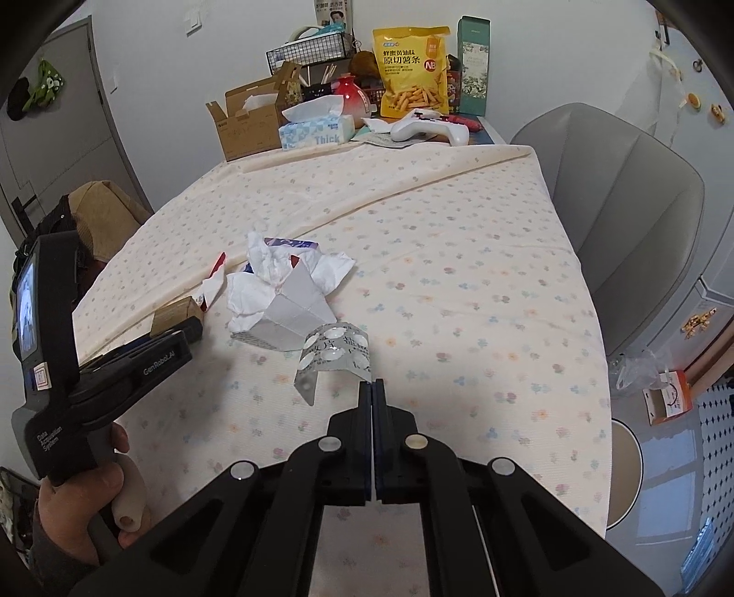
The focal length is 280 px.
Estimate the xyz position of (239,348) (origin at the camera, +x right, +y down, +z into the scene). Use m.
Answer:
(-0.103, 0.027, 0.210)

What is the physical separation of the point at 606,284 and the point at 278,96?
78.2 centimetres

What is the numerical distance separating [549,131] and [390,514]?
706mm

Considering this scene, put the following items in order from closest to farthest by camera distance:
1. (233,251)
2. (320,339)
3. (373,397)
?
(373,397)
(320,339)
(233,251)

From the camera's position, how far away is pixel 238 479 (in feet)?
0.20

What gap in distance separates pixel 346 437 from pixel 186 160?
153.5 cm

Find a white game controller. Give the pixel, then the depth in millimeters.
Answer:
[430,125], 439 millimeters

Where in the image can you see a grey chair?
[629,193]

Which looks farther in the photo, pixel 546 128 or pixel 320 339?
pixel 546 128

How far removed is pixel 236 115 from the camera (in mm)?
461

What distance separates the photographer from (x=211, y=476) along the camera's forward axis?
145mm

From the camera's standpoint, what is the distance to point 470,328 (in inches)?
7.90

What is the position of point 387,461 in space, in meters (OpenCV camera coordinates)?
(0.006, 0.043, 0.074)

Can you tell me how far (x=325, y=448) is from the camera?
76 mm

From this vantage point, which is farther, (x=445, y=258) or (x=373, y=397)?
(x=445, y=258)

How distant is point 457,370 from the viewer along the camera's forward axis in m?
0.18

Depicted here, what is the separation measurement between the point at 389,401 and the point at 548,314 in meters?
0.15

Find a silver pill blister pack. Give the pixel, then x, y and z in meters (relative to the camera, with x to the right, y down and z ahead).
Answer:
(334,352), at (-0.016, 0.018, 0.134)

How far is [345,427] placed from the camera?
91mm

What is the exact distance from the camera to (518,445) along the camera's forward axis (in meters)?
0.14
